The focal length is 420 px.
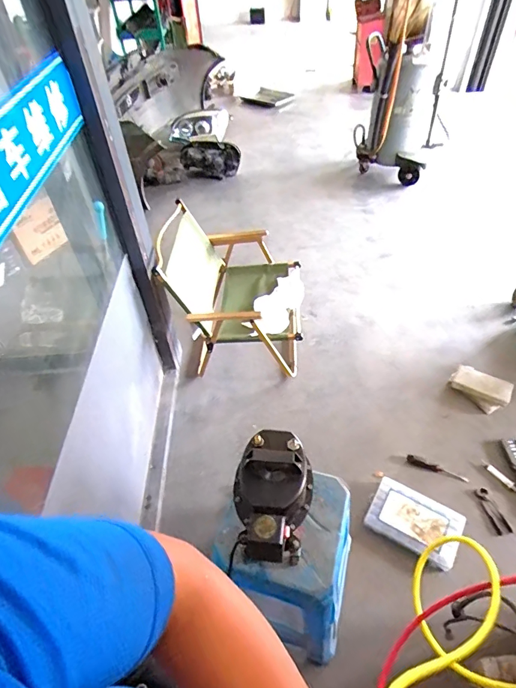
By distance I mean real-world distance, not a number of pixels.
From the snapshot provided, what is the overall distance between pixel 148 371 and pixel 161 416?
0.226 meters

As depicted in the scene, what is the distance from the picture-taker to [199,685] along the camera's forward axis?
28.9cm

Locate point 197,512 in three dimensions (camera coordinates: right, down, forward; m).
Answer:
(-0.220, 0.608, 1.502)

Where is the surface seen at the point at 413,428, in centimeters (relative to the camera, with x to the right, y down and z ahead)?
(60.6, 33.0, 161.7)

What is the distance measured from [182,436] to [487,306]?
169.3 cm

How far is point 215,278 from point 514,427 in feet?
4.659

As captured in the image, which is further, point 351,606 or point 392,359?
point 392,359

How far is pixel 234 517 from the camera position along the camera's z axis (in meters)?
0.950

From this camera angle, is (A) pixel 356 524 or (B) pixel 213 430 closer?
(A) pixel 356 524

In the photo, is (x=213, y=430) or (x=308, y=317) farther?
(x=308, y=317)

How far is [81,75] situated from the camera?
92.9 centimetres

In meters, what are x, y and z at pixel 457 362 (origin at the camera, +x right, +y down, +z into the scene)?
(0.902, 0.083, 1.879)

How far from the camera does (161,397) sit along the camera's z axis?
1736mm

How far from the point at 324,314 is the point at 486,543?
1.229 m

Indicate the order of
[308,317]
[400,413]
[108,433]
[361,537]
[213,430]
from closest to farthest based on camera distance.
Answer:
[108,433], [361,537], [213,430], [400,413], [308,317]

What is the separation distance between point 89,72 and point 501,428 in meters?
1.783

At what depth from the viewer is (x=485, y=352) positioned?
2.042 meters

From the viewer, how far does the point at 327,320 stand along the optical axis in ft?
7.041

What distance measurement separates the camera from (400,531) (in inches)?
52.64

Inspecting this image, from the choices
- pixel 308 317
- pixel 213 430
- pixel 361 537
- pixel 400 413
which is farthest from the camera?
pixel 308 317

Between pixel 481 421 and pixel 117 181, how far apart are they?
1606 mm

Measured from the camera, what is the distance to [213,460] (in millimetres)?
1551

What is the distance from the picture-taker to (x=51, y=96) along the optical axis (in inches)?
34.09
